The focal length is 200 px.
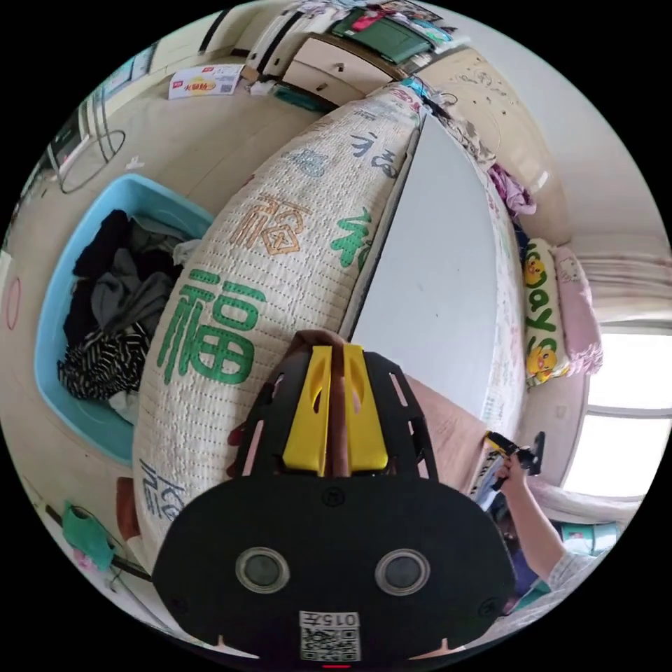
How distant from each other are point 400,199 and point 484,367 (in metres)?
0.458

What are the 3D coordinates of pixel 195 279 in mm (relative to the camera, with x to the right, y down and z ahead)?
(-146, -65, 163)

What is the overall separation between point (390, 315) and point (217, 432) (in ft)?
0.792

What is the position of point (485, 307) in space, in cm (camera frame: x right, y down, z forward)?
(41.4, -10.0, 46.1)

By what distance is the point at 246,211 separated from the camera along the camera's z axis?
18.5 cm

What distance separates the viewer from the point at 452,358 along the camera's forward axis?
341 millimetres

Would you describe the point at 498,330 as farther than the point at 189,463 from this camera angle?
Yes

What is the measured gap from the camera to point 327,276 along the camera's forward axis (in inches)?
8.83

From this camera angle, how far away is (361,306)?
0.756 ft

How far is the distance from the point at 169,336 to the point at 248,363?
0.088m

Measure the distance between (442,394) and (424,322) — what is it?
14.0 centimetres

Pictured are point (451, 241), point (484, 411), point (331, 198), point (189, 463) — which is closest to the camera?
point (189, 463)

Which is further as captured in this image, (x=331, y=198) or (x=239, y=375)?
(x=331, y=198)

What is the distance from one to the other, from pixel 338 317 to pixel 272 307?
0.077m

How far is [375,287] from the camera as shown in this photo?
23.9 cm

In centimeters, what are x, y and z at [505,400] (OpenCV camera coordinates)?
(73.0, 24.9, 66.0)

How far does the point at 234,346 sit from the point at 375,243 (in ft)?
0.735

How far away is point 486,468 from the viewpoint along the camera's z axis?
582mm

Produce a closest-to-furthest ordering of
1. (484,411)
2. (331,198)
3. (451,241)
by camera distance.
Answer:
(331,198) < (451,241) < (484,411)

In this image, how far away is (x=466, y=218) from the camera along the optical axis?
43.9 cm

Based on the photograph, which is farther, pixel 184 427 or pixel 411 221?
pixel 411 221

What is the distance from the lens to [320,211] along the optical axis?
0.219 meters

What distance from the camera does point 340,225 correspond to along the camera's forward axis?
0.233 m
